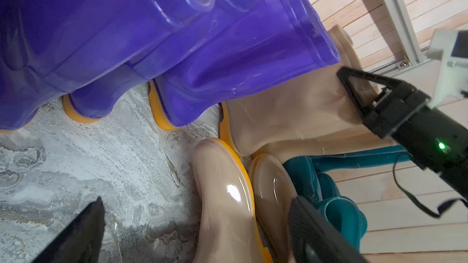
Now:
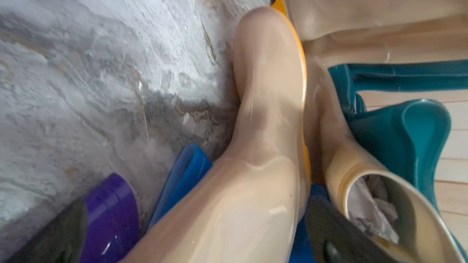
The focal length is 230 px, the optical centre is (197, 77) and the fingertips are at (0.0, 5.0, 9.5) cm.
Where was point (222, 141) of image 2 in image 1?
[191, 257]
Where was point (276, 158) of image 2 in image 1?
out of view
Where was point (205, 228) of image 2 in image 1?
out of view
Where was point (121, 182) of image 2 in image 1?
out of view
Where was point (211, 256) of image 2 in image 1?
out of view
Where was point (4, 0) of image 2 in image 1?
[23, 193]
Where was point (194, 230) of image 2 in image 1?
out of view
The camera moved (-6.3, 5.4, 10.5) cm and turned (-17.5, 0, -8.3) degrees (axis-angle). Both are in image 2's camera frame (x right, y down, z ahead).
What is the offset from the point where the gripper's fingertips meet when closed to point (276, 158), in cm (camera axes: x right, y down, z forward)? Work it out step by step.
Same point in image 1: out of view, so can't triangulate
Depth by eye ≈ 21.3 cm
Right of the camera ≈ 7.4 cm
Down from the camera ≈ 7.0 cm
Offset = (right, down, depth) − fingertips = (7.4, 7.0, 21.3) − (0.0, 5.0, 9.5) = (7.4, 2.0, 11.8) cm
Is that point where the fingertips would close? no
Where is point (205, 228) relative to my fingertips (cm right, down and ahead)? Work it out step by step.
Same point in image 1: out of view, so can't triangulate
Depth by eye ≈ 12.5 cm
Right of the camera ≈ 0.5 cm
Down from the camera ≈ 7.7 cm
Offset = (right, down, depth) − fingertips = (0.5, 7.7, 12.5) − (0.0, 5.0, 9.5) = (0.5, 2.7, 3.0) cm
Is that point where the fingertips would close? no
